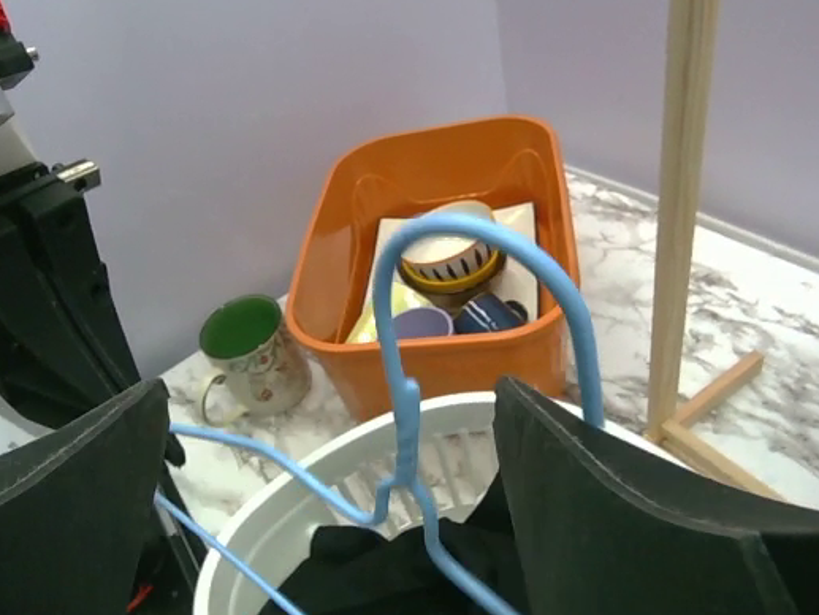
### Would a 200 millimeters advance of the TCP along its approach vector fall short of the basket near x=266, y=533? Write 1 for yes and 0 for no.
0

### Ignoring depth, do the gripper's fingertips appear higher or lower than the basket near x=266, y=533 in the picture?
The gripper's fingertips are higher in the picture.

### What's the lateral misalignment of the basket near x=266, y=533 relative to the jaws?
The lateral shift required before the jaws line up with the basket near x=266, y=533 is 6.2 centimeters left.

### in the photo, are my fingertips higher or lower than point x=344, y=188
The fingertips are lower in the photo.

